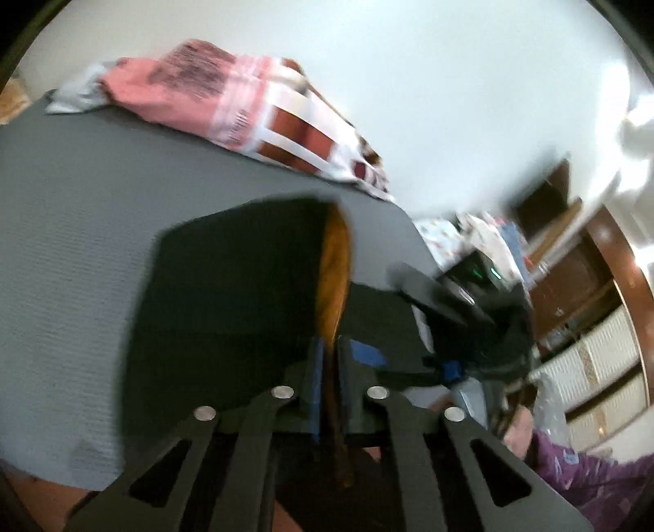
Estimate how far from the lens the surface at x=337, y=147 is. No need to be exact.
Roughly 0.51 m.
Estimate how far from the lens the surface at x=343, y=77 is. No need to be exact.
Roughly 0.49 m.
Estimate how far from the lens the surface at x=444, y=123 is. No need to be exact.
Roughly 0.68 m.
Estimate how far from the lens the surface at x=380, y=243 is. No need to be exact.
Roughly 0.56 m.
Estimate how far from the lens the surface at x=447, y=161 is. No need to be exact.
Roughly 0.83 m.
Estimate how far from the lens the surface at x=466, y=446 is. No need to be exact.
Roughly 0.05 m.
